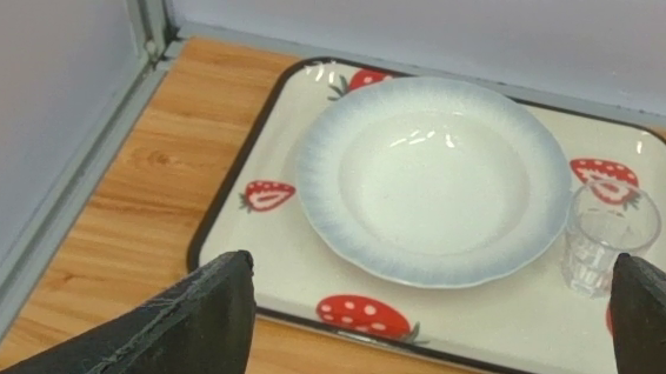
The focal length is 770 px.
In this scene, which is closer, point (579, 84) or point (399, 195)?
point (399, 195)

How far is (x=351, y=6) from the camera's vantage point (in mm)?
702

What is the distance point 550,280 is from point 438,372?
114 mm

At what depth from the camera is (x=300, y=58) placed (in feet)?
2.378

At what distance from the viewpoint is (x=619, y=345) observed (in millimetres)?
137

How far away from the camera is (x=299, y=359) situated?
0.523m

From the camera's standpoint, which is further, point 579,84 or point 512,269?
point 579,84

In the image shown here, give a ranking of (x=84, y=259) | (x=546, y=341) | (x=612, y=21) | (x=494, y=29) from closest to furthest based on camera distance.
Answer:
(x=546, y=341) → (x=84, y=259) → (x=612, y=21) → (x=494, y=29)

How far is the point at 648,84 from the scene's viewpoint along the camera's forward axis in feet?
2.185

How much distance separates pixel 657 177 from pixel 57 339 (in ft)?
1.557

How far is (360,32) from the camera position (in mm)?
719

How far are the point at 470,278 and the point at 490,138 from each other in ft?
0.458

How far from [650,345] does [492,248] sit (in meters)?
0.440

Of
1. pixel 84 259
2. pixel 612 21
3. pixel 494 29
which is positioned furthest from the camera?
pixel 494 29

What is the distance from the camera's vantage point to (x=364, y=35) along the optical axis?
28.41 inches

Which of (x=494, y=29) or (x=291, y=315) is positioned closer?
(x=291, y=315)

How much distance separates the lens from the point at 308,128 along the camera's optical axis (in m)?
0.607

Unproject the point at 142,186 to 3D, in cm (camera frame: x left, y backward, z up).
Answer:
(14.6, -62.3, 0.1)

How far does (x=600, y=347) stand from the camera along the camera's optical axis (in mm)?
519

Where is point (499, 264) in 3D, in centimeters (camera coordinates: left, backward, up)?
(-11.9, -53.5, -5.5)

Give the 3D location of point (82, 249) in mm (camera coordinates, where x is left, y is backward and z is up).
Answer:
(179, -584, -46)

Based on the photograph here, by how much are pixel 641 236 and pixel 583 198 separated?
0.052m
